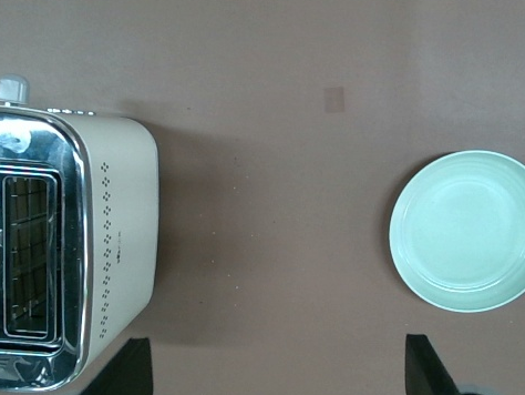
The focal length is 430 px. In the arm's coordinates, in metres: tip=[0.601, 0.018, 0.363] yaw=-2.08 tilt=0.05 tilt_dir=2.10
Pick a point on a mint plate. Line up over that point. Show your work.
Mint plate: pixel (472, 232)
Spot straight below the gripper: (307, 194)
Gap right in the image ≈ 0.203 m
Gap up in the image ≈ -0.049 m
Image right, in the arm's axes = (cos(yaw), sin(yaw)) = (cos(-2.08), sin(-2.08)) = (-0.487, -0.873)
Image up, in the arm's axes = (-sin(yaw), cos(yaw)) = (0.873, -0.487)
Move = gap right × image right + gap up × image up = 0.203 × (-0.487, -0.873) + (-0.049) × (0.873, -0.487) = (-0.142, -0.153) m
Target = tip + move = (0.601, 0.018) + (-0.142, -0.153) = (0.459, -0.135) m
Length of the move = √((-0.142)² + (-0.153)²) = 0.209 m
Lined up before the move (within 0.02 m)? 0.209 ≥ 0.02, so no
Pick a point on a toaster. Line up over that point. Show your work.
Toaster: pixel (50, 244)
Spot straight below the gripper: (307, 194)
Gap right in the image ≈ -0.211 m
Gap up in the image ≈ -0.010 m
Image right, in the arm's axes = (cos(yaw), sin(yaw)) = (cos(-2.08), sin(-2.08)) = (-0.487, -0.873)
Image up, in the arm's axes = (-sin(yaw), cos(yaw)) = (0.873, -0.487)
Move = gap right × image right + gap up × image up = -0.211 × (-0.487, -0.873) + (-0.010) × (0.873, -0.487) = (0.094, 0.189) m
Target = tip + move = (0.601, 0.018) + (0.094, 0.189) = (0.695, 0.207) m
Length of the move = √(0.094² + 0.189²) = 0.211 m
Lined up before the move (within 0.02 m)? 0.211 ≥ 0.02, so no
